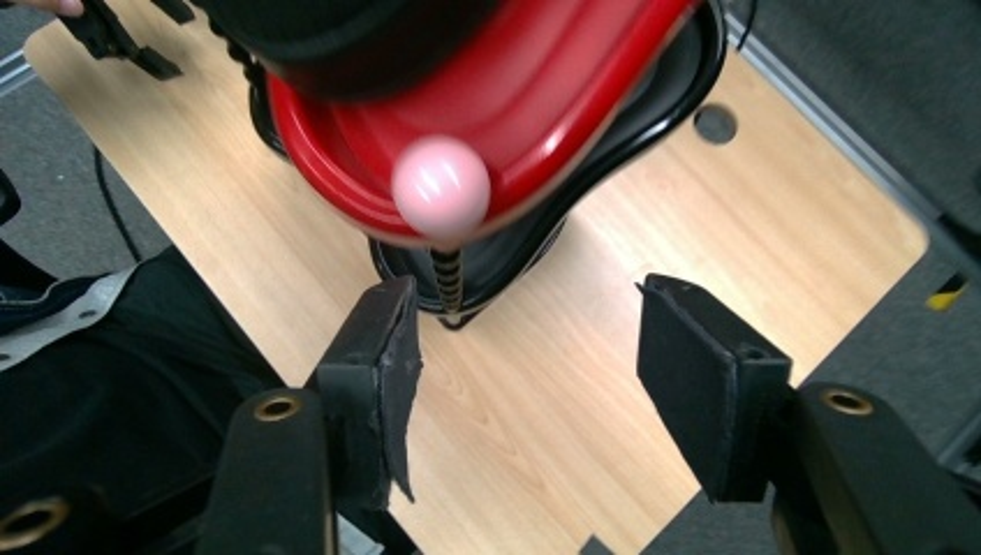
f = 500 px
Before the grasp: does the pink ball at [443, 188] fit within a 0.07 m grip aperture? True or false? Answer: True.
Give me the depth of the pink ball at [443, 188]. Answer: It's roughly 0.151 m from the lens.
